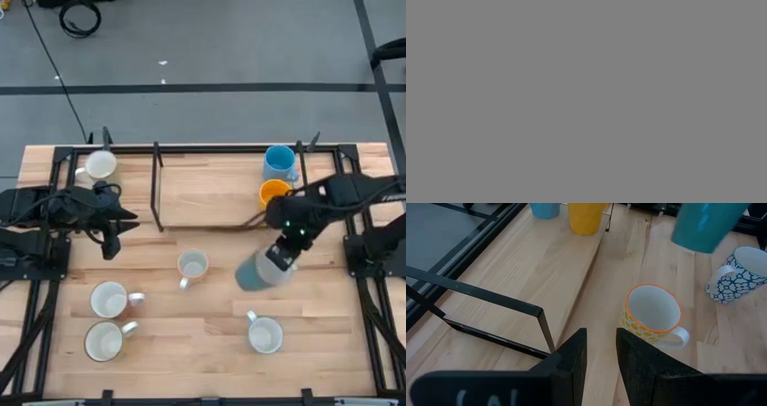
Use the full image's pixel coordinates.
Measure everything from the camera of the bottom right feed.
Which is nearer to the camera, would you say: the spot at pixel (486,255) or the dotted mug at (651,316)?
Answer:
The dotted mug at (651,316)
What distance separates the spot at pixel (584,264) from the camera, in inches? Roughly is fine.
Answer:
15 in
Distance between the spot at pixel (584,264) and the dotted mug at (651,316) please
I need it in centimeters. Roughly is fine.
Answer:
18 cm
